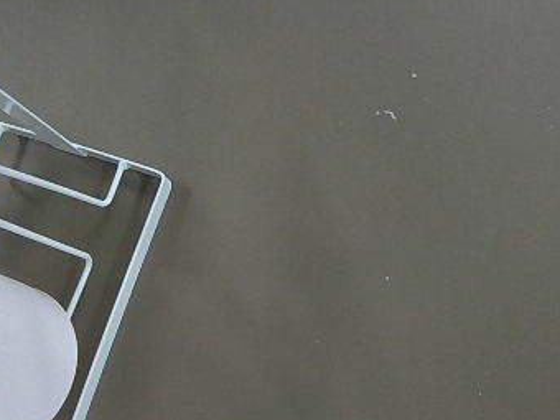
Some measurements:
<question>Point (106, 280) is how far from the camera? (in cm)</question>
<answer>42.6 cm</answer>
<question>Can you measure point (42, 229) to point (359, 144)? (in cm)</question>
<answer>18.6 cm</answer>
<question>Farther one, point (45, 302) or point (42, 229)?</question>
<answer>Point (42, 229)</answer>
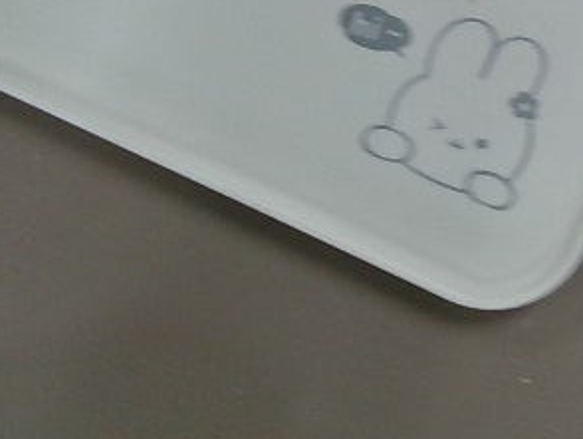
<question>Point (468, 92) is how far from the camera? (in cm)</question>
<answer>32.9 cm</answer>
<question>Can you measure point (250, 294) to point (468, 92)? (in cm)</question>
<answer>10.8 cm</answer>
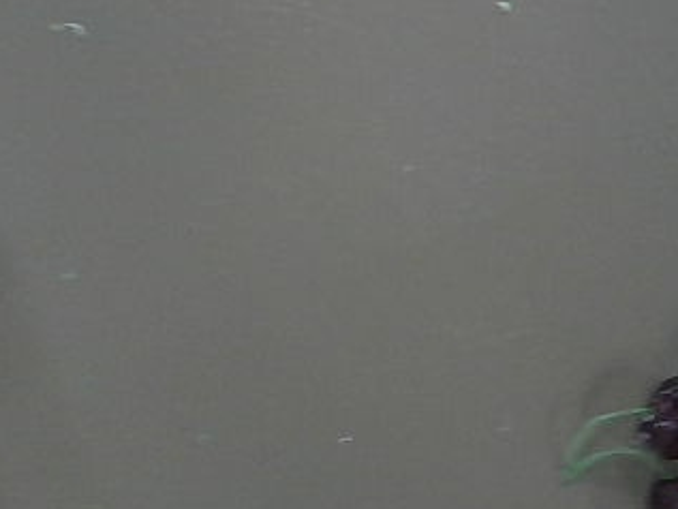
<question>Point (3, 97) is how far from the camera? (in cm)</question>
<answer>37.3 cm</answer>
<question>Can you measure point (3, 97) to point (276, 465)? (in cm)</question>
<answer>16.6 cm</answer>
